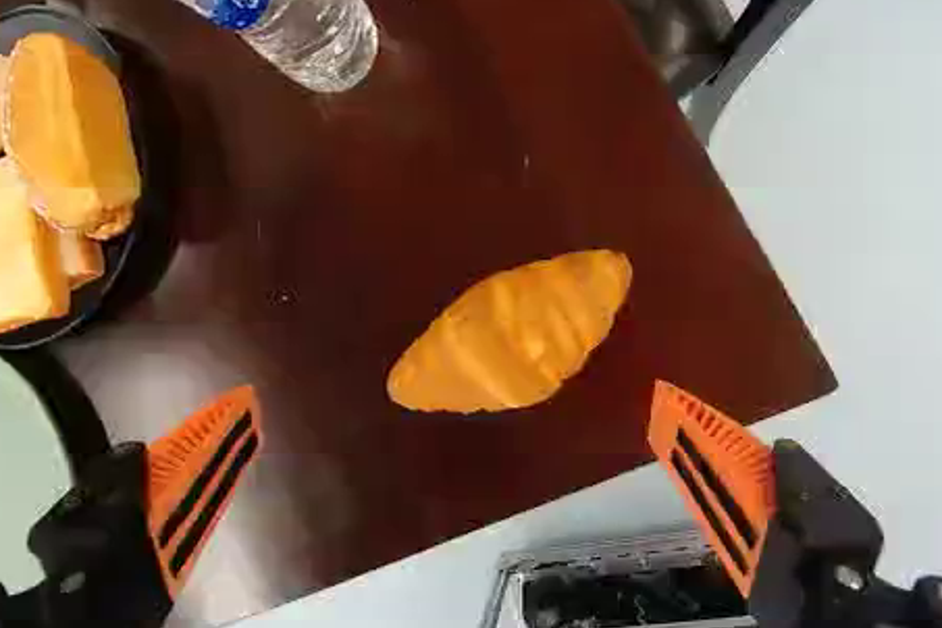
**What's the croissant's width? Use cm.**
about 7.0 centimetres

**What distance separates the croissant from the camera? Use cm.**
about 24.4 centimetres

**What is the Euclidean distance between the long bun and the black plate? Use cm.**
about 16.2 centimetres

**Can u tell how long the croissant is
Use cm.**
about 12.1 centimetres

